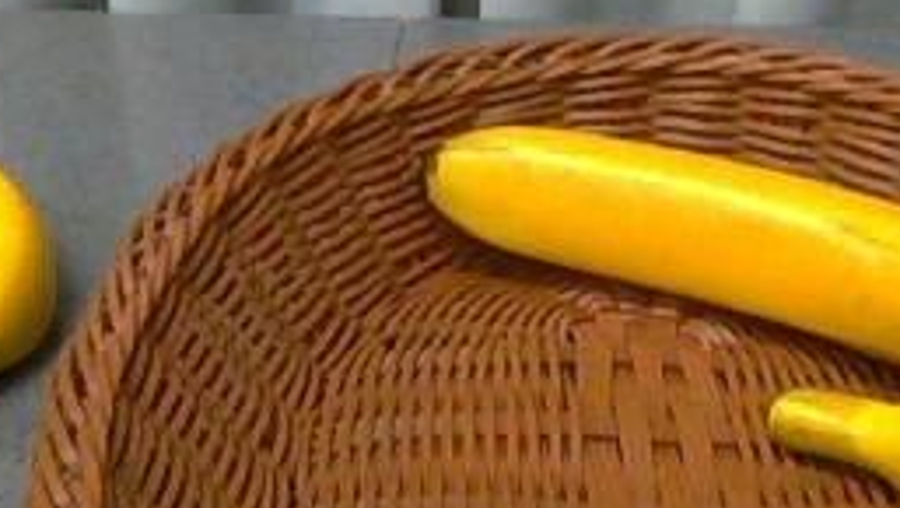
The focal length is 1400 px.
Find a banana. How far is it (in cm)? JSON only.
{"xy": [898, 282], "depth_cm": 35.1}
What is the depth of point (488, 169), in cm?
39.6
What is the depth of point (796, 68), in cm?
41.5
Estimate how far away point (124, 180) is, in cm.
50.6
